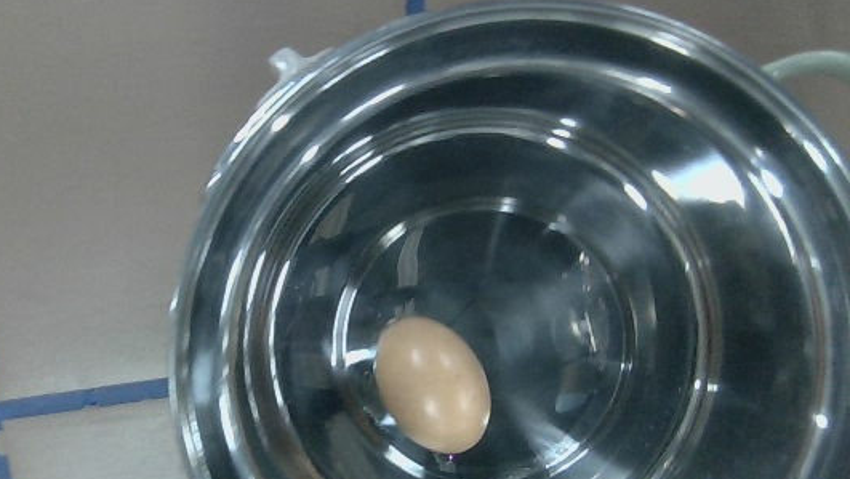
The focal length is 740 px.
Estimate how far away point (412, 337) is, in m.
0.322
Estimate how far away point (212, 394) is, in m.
0.247
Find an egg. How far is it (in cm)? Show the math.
Location: (431, 380)
Opposite edges: (392, 324), (473, 445)
Apparent span = √((473 - 392)² + (445 - 324)²) = 146 px
Real span ≈ 6.3 cm
Distance from the camera = focal length · real span / apparent span = 740 · 6.3 / 146 = 31.9 cm
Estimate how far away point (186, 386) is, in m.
0.242
